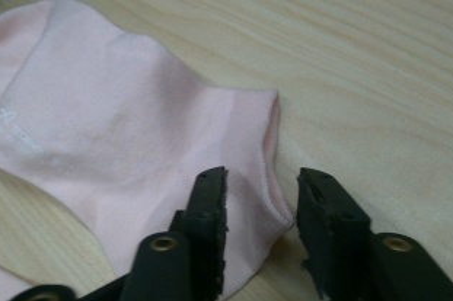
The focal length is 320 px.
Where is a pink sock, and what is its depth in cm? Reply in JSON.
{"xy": [93, 117], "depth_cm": 12.3}
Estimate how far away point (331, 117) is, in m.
0.132
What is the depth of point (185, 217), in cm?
7.2
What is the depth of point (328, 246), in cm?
7.2
